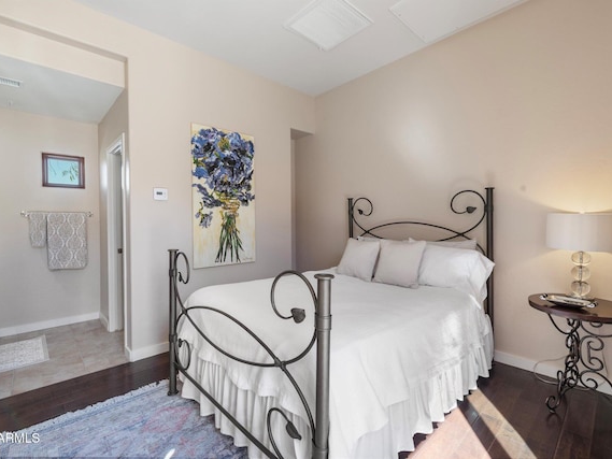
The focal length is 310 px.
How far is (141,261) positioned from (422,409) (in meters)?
2.39

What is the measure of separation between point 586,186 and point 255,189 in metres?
2.79

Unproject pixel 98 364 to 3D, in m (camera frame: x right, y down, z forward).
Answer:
(-1.72, 1.12, 2.55)

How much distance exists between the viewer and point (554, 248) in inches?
80.5

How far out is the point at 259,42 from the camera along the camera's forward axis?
2.84 metres

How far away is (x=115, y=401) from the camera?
1995 millimetres

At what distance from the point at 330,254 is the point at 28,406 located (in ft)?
9.71

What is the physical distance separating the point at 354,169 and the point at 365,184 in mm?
247

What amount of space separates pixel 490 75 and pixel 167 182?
9.49ft

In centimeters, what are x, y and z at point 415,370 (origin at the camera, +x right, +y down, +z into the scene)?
(56, 72, 157)

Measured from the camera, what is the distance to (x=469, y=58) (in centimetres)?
262

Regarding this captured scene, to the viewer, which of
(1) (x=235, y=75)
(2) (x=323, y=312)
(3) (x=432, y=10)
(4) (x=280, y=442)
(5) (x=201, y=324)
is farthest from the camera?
(1) (x=235, y=75)

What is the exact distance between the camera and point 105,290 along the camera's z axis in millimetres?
3555

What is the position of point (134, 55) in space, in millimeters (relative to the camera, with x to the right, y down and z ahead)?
(-1452, -1479, 2620)

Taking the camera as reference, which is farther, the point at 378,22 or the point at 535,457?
the point at 378,22

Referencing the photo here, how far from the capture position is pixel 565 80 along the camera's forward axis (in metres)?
2.07

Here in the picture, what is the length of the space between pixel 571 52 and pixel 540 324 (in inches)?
74.2

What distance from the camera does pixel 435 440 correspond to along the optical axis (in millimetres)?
1633

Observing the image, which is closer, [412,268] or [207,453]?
[207,453]

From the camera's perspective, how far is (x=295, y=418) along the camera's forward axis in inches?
49.8

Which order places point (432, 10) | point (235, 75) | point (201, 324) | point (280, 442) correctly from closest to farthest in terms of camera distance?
point (280, 442)
point (201, 324)
point (432, 10)
point (235, 75)

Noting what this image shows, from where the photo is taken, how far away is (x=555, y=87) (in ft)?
6.98

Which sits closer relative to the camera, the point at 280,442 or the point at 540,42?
the point at 280,442
